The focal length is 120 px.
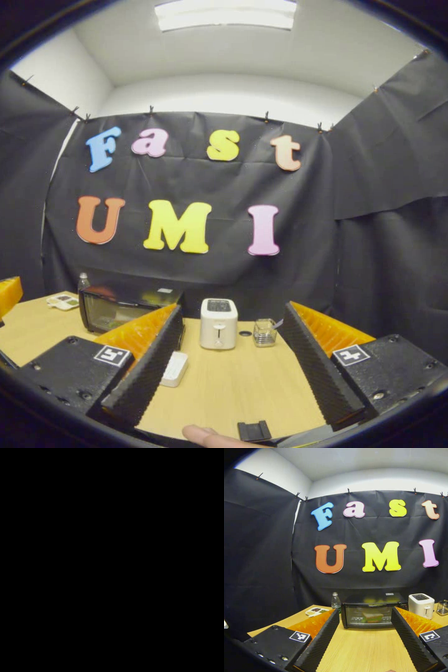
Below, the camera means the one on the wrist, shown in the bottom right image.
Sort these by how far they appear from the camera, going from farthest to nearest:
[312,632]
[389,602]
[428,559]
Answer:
[428,559], [389,602], [312,632]

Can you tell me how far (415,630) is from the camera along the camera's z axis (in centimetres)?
6.8

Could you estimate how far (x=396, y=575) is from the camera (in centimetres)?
89.7

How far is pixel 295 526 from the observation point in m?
1.251

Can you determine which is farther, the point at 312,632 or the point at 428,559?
the point at 428,559

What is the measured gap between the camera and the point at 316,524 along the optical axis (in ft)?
4.026

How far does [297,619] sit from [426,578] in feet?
3.657

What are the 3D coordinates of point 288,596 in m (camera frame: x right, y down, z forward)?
(-0.502, 0.404, 1.043)

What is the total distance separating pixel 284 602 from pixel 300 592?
8.90 inches

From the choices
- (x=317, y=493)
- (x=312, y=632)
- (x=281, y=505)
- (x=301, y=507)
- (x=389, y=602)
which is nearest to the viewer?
(x=312, y=632)

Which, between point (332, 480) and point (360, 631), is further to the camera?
point (332, 480)

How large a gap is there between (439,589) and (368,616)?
2.498 feet

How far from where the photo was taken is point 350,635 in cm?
47.7

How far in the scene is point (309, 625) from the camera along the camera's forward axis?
102mm

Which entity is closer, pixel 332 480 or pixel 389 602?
pixel 389 602

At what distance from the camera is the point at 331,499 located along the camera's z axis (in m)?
1.246

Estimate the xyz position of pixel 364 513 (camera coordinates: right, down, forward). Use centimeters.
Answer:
(27.3, -56.2, 109.4)

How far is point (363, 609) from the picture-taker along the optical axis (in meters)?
0.522

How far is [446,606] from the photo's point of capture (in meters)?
0.405

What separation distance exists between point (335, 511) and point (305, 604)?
116.8 cm

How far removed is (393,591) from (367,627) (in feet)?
1.673

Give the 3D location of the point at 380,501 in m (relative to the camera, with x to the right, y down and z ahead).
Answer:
(0.458, -0.762, 1.062)

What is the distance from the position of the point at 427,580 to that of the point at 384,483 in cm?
155.5
